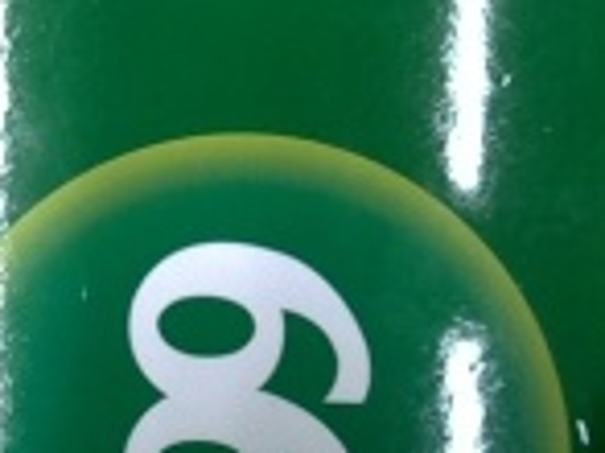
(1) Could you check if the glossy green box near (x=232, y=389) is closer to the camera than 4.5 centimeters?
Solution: No
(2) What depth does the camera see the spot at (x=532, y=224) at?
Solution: About 8.1 centimeters
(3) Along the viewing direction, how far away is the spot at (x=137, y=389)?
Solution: About 7.2 centimeters
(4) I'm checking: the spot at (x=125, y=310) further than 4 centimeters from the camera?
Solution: Yes
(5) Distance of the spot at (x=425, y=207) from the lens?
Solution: About 7.9 centimeters
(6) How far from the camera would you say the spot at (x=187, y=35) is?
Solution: About 7.6 centimeters
